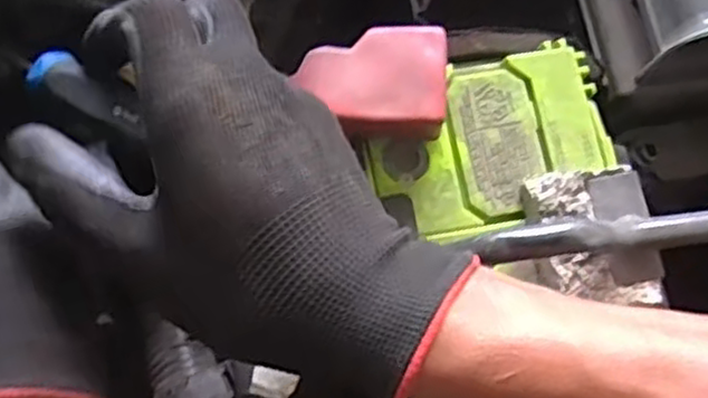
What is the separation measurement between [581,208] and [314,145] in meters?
0.150

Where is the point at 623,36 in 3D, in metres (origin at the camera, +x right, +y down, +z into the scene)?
(0.146, -0.089, 0.408)

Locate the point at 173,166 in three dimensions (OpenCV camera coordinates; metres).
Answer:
(-0.058, -0.011, 0.248)

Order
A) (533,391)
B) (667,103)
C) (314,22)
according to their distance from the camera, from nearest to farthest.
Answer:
(533,391) → (667,103) → (314,22)

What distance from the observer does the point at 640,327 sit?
10.24 inches

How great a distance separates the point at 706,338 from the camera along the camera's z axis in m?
0.263

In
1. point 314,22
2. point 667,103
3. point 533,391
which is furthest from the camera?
point 314,22

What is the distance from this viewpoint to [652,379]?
0.250 meters

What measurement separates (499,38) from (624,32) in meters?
0.071

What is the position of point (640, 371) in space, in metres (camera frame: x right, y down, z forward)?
(0.092, 0.054, 0.250)

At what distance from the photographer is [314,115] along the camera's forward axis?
27.1cm

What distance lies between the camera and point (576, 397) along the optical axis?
250 mm

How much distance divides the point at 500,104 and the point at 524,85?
0.016 m

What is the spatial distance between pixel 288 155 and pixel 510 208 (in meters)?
0.153

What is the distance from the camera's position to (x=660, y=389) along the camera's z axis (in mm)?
248

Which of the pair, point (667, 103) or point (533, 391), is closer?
point (533, 391)

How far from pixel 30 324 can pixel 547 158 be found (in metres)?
0.243

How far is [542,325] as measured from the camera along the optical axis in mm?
255

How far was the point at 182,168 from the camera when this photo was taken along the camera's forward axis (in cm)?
24.6

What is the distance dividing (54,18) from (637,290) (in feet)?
0.951

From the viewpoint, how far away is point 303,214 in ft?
0.824

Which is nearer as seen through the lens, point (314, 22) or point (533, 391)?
point (533, 391)
